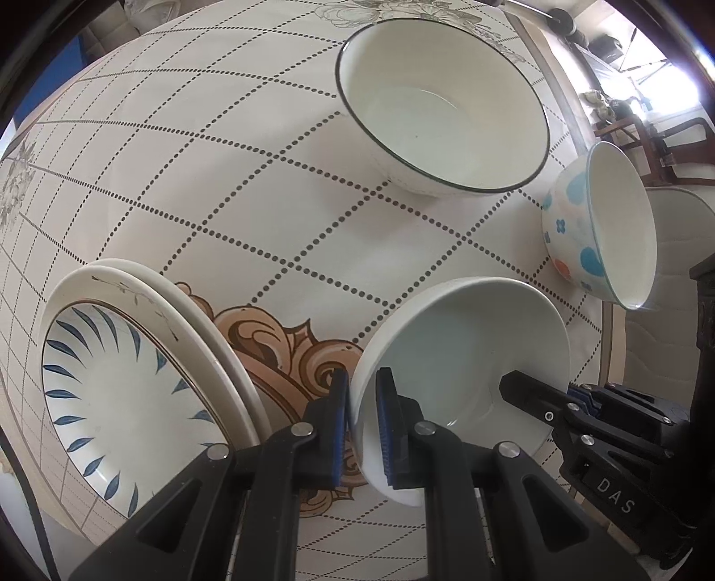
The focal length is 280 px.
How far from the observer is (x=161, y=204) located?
13.6cm

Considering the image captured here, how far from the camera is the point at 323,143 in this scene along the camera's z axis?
5.74 inches

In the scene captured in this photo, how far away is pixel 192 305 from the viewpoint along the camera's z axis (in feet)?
0.372

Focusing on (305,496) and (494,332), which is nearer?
(494,332)

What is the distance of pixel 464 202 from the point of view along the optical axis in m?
0.160

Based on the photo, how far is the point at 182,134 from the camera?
132 millimetres

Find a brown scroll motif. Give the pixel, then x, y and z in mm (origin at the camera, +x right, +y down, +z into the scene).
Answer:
(287, 348), at (-42, 26, 155)

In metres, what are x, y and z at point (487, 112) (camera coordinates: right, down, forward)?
(0.087, -0.130, 0.137)

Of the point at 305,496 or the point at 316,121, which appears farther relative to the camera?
the point at 305,496

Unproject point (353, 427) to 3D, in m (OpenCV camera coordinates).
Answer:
(-0.002, 0.048, 0.100)

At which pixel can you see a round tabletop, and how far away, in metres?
(250,188), 0.144 metres

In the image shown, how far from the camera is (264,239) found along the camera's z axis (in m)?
0.148

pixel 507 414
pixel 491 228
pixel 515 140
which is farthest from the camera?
pixel 491 228

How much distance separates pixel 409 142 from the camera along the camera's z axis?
0.152 metres

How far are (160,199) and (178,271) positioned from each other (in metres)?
0.053

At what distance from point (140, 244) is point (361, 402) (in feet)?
0.560

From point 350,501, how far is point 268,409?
0.330 ft

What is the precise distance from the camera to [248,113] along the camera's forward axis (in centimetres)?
13.7

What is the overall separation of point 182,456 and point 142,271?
11.9 cm
